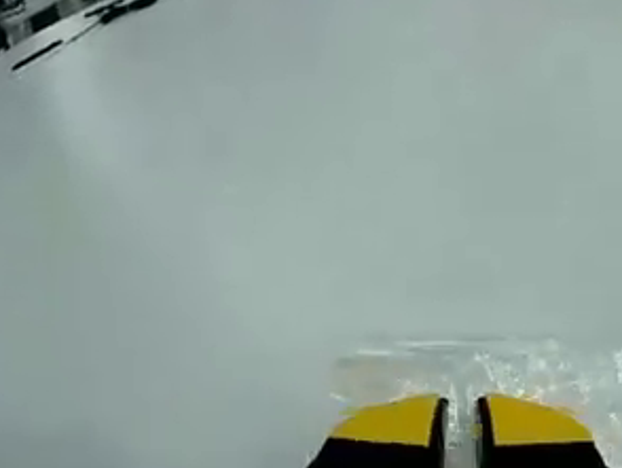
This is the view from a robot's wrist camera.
- camera-to-white tabletop at (415,123) distance (millimeters): 262
- more remote of the point at (210,299) and the point at (453,22): point at (453,22)
- lens-to-point at (295,276) distance (millimeters): 190
- line length the point at (295,276) to the white tabletop at (415,123) (millimeters): 132
- depth at the point at (273,397) (millimeters): 150
- straight-line distance the point at (337,316) to the point at (273,397) (millimeters): 40
